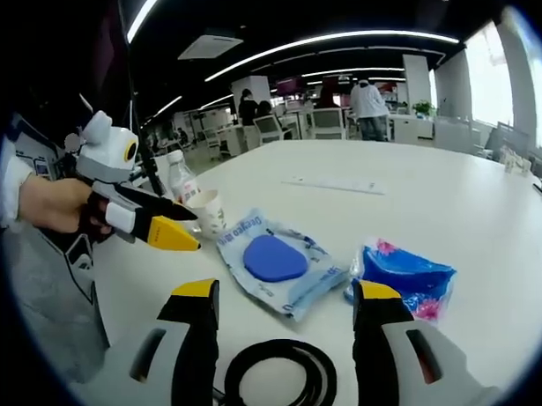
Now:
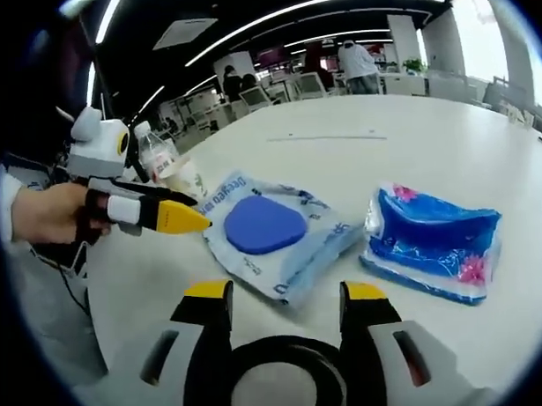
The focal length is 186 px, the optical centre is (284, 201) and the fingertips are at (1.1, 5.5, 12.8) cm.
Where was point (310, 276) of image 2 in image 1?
[309, 301]
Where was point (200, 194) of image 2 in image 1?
[220, 225]
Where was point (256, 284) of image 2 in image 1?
[269, 303]
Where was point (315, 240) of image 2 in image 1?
[313, 277]
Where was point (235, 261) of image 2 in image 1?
[252, 285]
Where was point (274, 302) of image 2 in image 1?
[282, 317]
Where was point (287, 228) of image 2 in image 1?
[293, 265]
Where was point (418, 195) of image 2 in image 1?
[396, 249]
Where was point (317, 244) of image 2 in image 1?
[315, 280]
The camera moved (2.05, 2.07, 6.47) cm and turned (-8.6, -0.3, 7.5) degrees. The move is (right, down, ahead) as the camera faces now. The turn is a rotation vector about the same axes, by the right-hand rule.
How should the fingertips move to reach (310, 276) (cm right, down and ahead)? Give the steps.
Match in image 1: (309, 301)
Lens distortion: too large to triangulate
Depth by eye: about 12.6 cm
Right of the camera: about 1.9 cm
Down from the camera: about 5.5 cm
From the fingertips = (right, down, depth) - fingertips = (1.9, 5.5, 12.6) - (1.1, 5.5, 12.8) = (0.8, 0.0, -0.2) cm
Between the fingers? yes
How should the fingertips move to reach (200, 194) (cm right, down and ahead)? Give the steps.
Match in image 1: (220, 225)
Lens distortion: too large to triangulate
Depth by eye: about 27.6 cm
Right of the camera: about -13.4 cm
Down from the camera: about -1.1 cm
From the fingertips = (right, down, depth) - fingertips = (-13.4, -1.1, 27.6) - (1.1, 5.5, 12.8) = (-14.5, -6.6, 14.8) cm
Between the fingers? no
